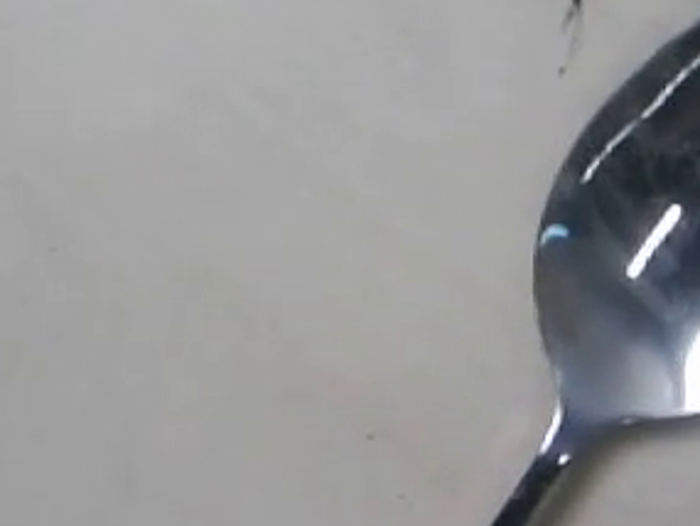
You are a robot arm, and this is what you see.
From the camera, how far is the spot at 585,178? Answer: Approximately 6.0 inches
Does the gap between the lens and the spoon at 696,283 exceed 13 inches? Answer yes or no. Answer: No
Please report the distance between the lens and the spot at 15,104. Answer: Approximately 6.6 inches
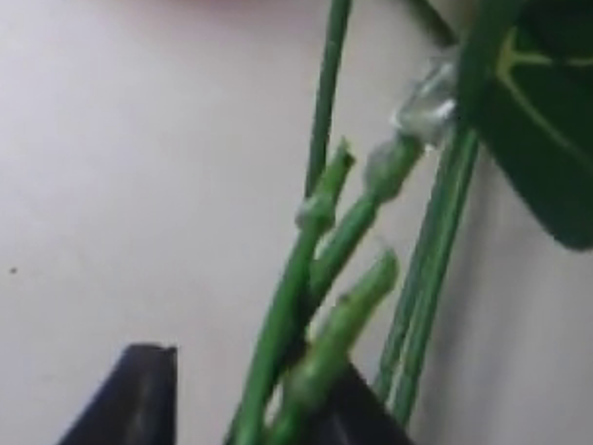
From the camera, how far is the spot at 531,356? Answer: Approximately 6.9 inches
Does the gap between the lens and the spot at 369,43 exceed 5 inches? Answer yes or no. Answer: Yes
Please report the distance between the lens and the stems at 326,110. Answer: Approximately 7.4 inches
